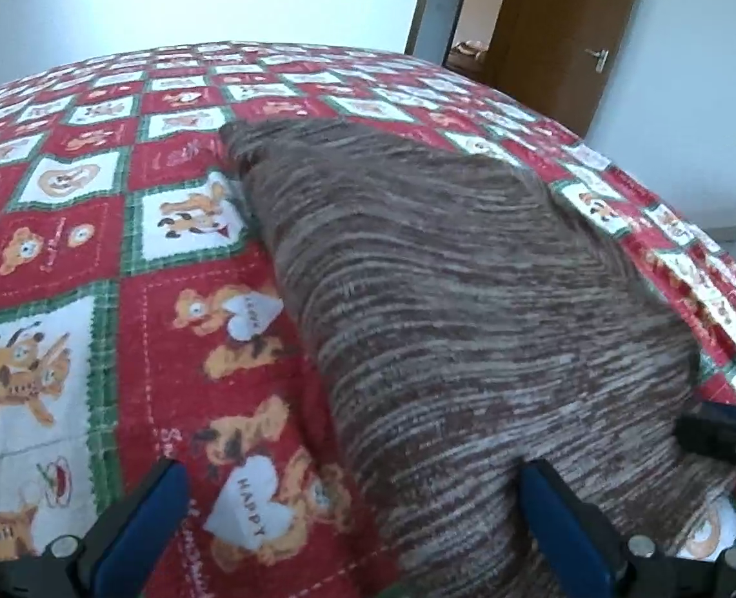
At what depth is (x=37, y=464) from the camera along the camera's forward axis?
0.088 metres

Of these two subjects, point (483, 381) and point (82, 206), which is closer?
point (483, 381)

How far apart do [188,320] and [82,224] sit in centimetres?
11.5

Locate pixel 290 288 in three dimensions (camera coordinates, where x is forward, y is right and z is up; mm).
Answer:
(135, -27, 4)

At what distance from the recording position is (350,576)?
0.292 ft

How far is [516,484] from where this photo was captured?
0.309ft

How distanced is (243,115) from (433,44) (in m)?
4.156

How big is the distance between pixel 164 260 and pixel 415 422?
0.478 feet

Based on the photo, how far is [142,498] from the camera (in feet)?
0.239

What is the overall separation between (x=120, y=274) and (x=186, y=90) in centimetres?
38.3

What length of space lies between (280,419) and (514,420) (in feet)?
0.246

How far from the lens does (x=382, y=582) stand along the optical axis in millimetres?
89

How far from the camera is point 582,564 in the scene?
6.0cm

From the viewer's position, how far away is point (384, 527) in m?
0.087

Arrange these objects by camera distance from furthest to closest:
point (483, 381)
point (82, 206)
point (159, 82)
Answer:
1. point (159, 82)
2. point (82, 206)
3. point (483, 381)

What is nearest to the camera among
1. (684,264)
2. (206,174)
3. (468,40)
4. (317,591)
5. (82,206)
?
(317,591)

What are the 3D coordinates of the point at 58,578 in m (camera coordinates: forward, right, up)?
(0.041, -0.058, -0.049)

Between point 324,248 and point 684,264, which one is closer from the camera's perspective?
point 324,248

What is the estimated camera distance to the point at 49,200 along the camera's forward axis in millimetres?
197

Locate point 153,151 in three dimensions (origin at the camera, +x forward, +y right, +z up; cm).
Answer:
(27.0, -17.0, 12.5)

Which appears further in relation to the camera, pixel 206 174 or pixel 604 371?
pixel 206 174

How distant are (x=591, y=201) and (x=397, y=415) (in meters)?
0.370

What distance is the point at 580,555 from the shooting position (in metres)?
0.061
